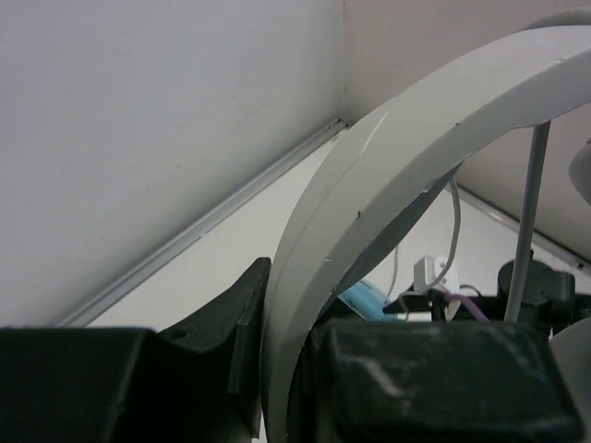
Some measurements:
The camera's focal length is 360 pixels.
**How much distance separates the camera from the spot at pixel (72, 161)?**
About 581 mm.

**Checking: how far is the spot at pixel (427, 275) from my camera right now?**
About 408 mm.

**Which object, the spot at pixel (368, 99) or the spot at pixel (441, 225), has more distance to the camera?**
The spot at pixel (368, 99).

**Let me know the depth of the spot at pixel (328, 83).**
About 929 mm.

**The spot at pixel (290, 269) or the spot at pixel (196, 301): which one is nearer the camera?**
The spot at pixel (290, 269).

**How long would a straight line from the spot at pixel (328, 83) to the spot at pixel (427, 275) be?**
About 676 mm.

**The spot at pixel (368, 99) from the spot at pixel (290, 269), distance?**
About 937 mm.

